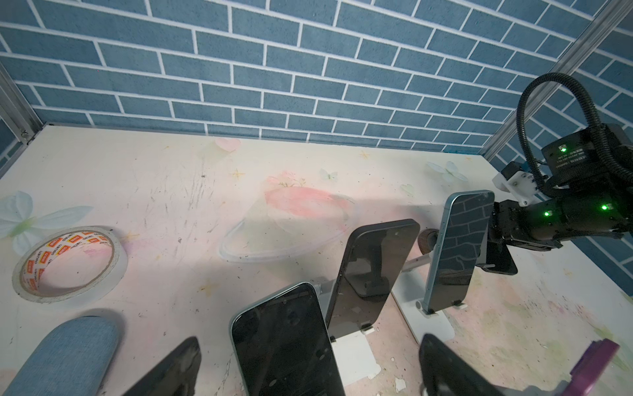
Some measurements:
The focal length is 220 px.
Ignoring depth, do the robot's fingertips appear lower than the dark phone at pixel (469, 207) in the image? Yes
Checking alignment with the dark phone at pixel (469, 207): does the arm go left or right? Right
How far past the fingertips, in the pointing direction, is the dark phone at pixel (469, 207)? 16.0 cm
